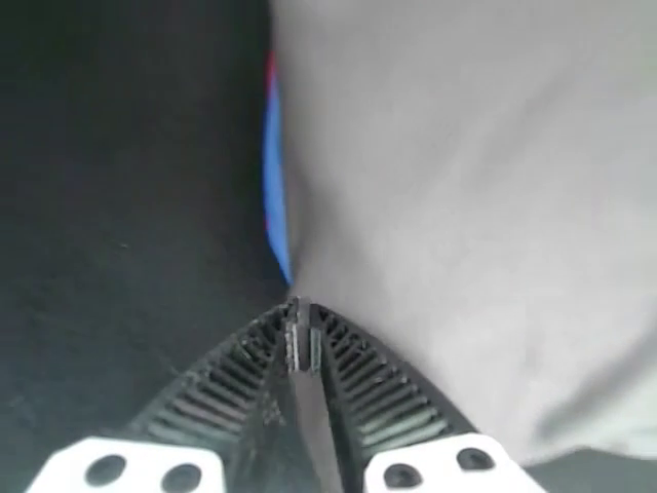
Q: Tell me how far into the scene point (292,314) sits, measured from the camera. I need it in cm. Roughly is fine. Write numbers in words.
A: thirteen centimetres
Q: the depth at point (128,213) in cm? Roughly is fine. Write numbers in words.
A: twenty centimetres
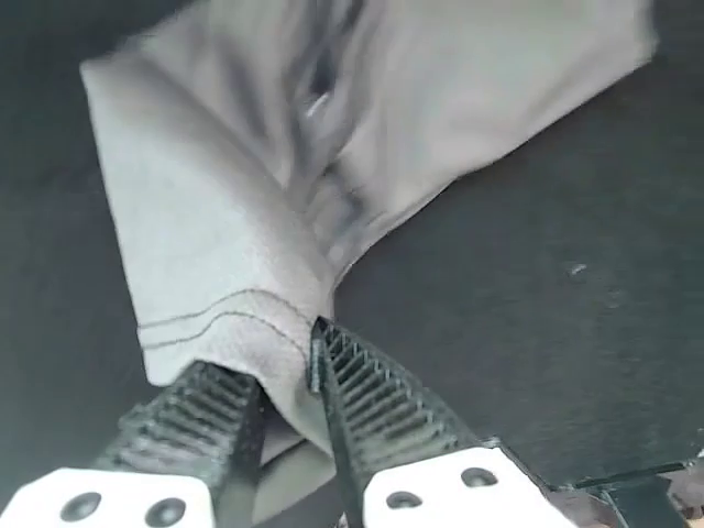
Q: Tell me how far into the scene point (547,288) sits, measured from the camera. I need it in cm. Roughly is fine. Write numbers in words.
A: twenty-four centimetres
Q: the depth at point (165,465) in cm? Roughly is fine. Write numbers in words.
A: eight centimetres
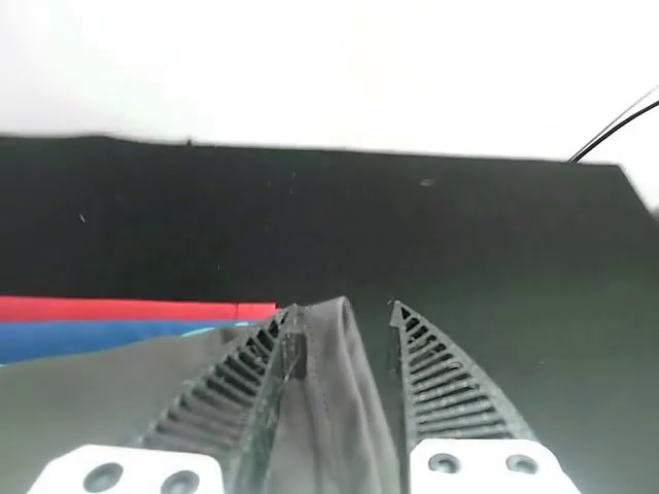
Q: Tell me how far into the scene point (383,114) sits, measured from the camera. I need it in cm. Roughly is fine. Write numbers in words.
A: thirty-four centimetres
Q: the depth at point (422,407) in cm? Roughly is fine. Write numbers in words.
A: nine centimetres
